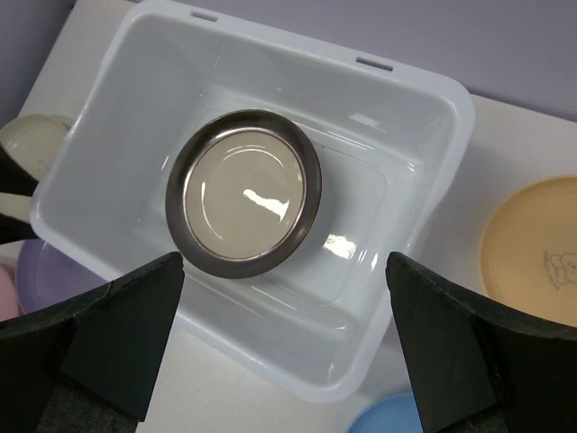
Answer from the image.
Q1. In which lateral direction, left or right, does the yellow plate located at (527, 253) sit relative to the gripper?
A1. Right.

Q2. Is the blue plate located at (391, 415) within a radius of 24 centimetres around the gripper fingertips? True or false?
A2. False.

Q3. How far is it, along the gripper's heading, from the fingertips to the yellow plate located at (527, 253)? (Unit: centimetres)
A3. 14.7 centimetres.

